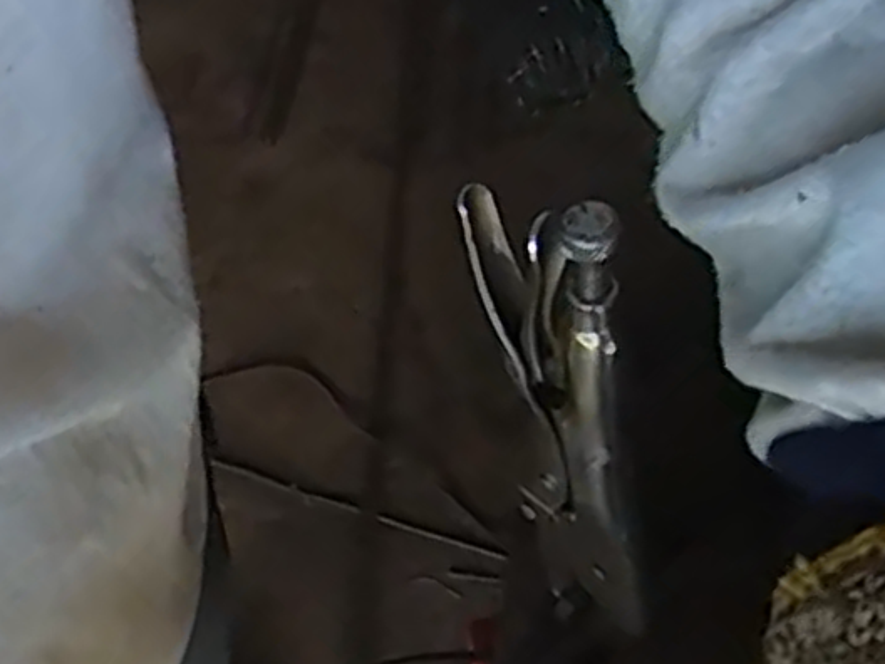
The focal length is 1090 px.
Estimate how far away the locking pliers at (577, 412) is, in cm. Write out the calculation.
Opposite edges: (539, 214), (563, 618)
Actual span across the view ≈ 11.0 cm
Apparent span = √((563 − 539)² + (618 − 214)²) = 405 px
Distance = focal length × actual span / apparent span = 1090 × 11.0 / 405 = 29.6 cm
